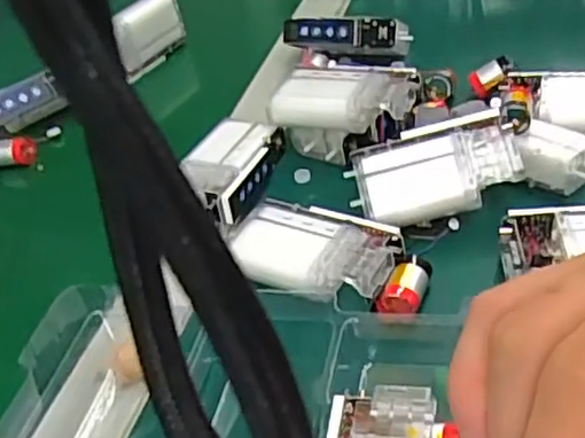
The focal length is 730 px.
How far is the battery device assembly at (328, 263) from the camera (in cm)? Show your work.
Opposite edges: (231, 233), (429, 280)
Physical span ≈ 9.6 cm
Span in the image = √((429 - 231)² + (280 - 233)²) = 204 px
Distance = focal length · physical span / span in the image = 730 · 9.6 / 204 = 34.4 cm
